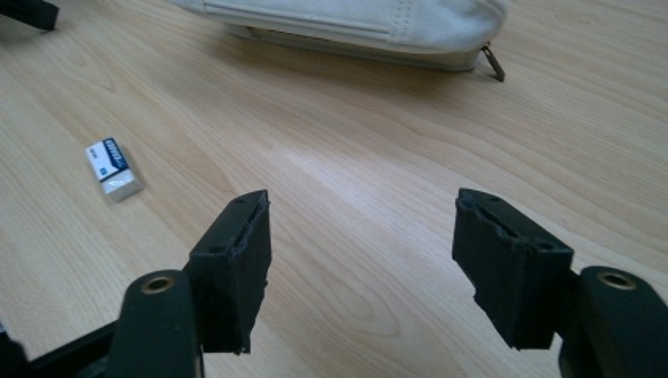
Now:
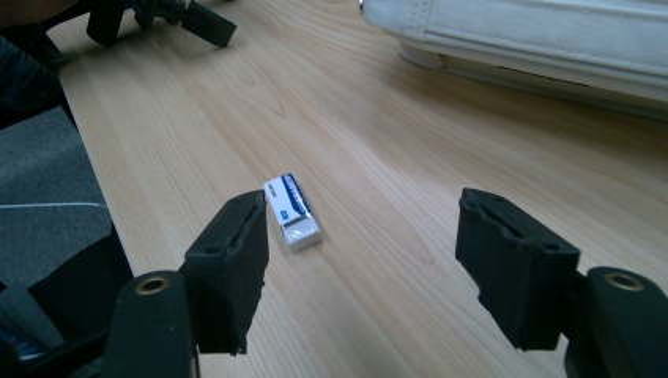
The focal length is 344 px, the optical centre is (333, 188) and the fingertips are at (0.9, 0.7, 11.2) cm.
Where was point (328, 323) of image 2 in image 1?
[143, 250]
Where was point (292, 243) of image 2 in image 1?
[109, 192]
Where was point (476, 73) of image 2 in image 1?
[276, 38]
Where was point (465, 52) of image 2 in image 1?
[239, 20]
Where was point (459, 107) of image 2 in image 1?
[268, 69]
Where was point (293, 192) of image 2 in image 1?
[113, 152]
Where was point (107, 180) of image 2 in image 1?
out of view
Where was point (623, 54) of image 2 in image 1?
[332, 13]
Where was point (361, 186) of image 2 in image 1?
[179, 142]
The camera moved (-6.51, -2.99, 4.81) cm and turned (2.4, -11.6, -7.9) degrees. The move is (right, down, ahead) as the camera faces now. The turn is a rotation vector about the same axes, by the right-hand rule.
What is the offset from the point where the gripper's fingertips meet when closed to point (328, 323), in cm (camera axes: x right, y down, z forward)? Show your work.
Same point in image 1: (143, 250)
Lens distortion: small
Without the rotation = (143, 250) rotated by (-2.4, 11.6, 7.9) degrees = (218, 239)
Parallax in x = 218 - 328 = -110 px
Pixels from centre = 218 - 333 = -115 px
Depth = (focal length · move right - pixels from centre · move ahead) / parallax = (344 · (-6.51) - (-115) · 4.81) / (-110) = (-2239.44 - (-553.15)) / (-110) = -1686.29 / (-110) = 15.3 cm
Right of the camera = (x - centre x) · depth / focal length = (328 - 333) · 15.3 / 344 = -0.2 cm
Down from the camera = (y - centre y) · depth / focal length = (323 - 188) · 15.3 / 344 = 6.0 cm
From the fingertips = (right, down, depth) - fingertips = (-0.2, 6.0, 15.3) - (0.9, 0.7, 11.2) = (-1.1, 5.3, 4.1) cm
Between the fingers? no
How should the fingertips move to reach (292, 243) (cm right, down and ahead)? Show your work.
Same point in image 1: (109, 192)
Lens distortion: small
Without the rotation = (109, 192) rotated by (-2.4, 11.6, 7.9) degrees = (198, 182)
Parallax in x = 198 - 292 = -94 px
Pixels from centre = 198 - 333 = -135 px
Depth = (focal length · move right - pixels from centre · move ahead) / parallax = (344 · (-6.51) - (-135) · 4.81) / (-94) = (-2239.44 - (-649.35)) / (-94) = -1590.09 / (-94) = 16.9 cm
Right of the camera = (x - centre x) · depth / focal length = (292 - 333) · 16.9 / 344 = -2.0 cm
Down from the camera = (y - centre y) · depth / focal length = (243 - 188) · 16.9 / 344 = 2.7 cm
From the fingertips = (right, down, depth) - fingertips = (-2.0, 2.7, 16.9) - (0.9, 0.7, 11.2) = (-2.9, 2.0, 5.7) cm
Between the fingers? no
